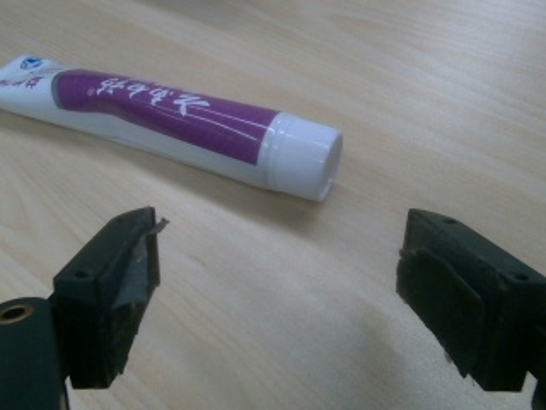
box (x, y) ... can't see any box
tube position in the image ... 164,115
